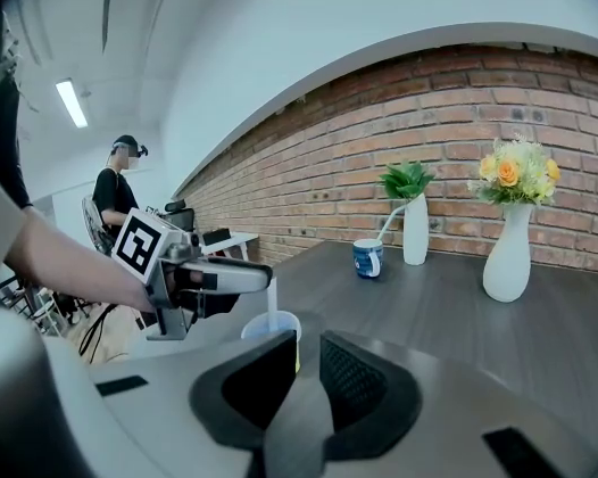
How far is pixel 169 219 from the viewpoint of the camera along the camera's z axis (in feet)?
7.125

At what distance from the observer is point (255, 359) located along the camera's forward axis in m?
0.063

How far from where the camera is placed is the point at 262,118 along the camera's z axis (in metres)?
0.829

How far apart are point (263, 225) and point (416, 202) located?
960mm

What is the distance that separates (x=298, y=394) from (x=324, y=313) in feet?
0.568

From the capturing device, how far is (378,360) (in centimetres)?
6.2

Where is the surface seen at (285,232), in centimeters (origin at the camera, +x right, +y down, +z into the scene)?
(-7.9, -3.8, 103.1)

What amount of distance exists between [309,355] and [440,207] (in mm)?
578

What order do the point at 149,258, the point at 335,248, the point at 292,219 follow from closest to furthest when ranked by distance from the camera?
1. the point at 149,258
2. the point at 335,248
3. the point at 292,219

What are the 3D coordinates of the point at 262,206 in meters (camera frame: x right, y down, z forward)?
(-0.247, -0.217, 1.130)

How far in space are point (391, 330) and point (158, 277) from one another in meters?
0.351

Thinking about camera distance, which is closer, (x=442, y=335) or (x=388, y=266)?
(x=442, y=335)

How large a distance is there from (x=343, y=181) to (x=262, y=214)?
0.646 metres

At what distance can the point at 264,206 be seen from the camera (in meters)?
1.113

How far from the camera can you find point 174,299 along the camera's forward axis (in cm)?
17.4

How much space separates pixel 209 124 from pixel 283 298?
142.2 centimetres

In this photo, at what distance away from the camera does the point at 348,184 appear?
67.5cm

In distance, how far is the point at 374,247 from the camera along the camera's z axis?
392mm

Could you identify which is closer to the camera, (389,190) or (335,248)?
(389,190)

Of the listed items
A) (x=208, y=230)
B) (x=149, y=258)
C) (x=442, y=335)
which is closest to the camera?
(x=149, y=258)

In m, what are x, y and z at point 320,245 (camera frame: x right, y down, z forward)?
(0.096, 0.028, 0.775)

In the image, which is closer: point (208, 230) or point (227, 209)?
point (227, 209)

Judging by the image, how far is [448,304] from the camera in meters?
0.267
